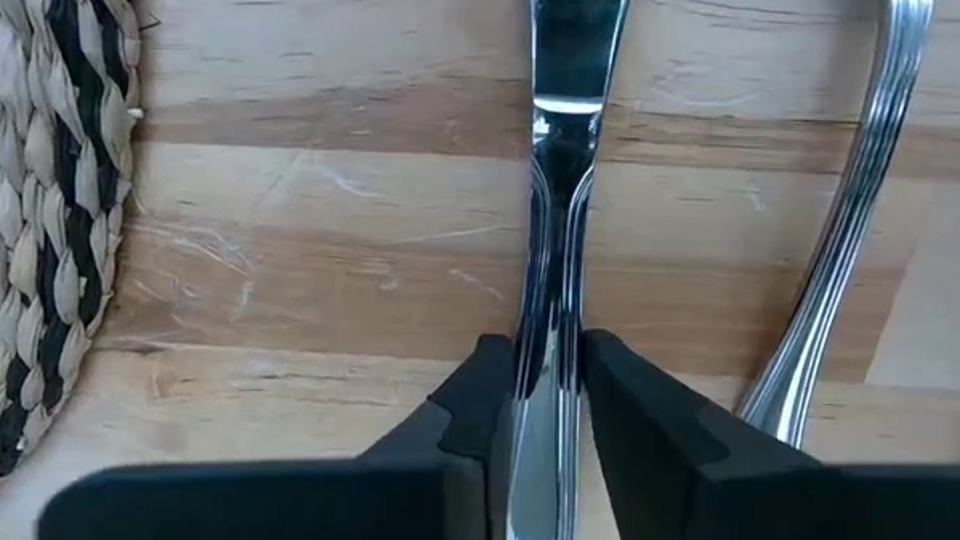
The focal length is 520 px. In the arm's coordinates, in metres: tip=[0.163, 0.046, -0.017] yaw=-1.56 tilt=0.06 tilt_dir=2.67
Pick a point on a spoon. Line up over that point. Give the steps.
Spoon: at (851, 221)
Where the gripper would land: (562, 359)
Offset right in the image: about 0.053 m
Offset up in the image: about 0.030 m
Image right, in the arm's axes = (cos(yaw), sin(yaw)) = (cos(-1.56), sin(-1.56)) = (0.011, -1.000)
Image up, in the arm's axes = (-sin(yaw), cos(yaw)) = (1.000, 0.011)
Move = offset right * image right + offset up * image up = 0.053 * (0.011, -1.000) + 0.030 * (1.000, 0.011) = (0.031, -0.053) m
Target = tip + move = (0.163, 0.046) + (0.031, -0.053) = (0.194, -0.007) m
Distance to move = sqrt(0.031^2 + (-0.053)^2) = 0.061 m
Lined up before moving (within 0.02 m)? 0.061 >= 0.02, so no
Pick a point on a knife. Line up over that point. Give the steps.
Knife: at (564, 173)
Where the gripper would land: (562, 359)
Offset right in the image: about -0.002 m
Offset up in the image: about 0.039 m
Image right, in the arm's axes = (cos(yaw), sin(yaw)) = (cos(-1.56), sin(-1.56)) = (0.011, -1.000)
Image up, in the arm's axes = (-sin(yaw), cos(yaw)) = (1.000, 0.011)
Move = offset right * image right + offset up * image up = -0.002 * (0.011, -1.000) + 0.039 * (1.000, 0.011) = (0.039, 0.002) m
Target = tip + move = (0.163, 0.046) + (0.039, 0.002) = (0.202, 0.048) m
Distance to move = sqrt(0.039^2 + 0.002^2) = 0.039 m
Lined up before moving (within 0.02 m)? 0.039 >= 0.02, so no
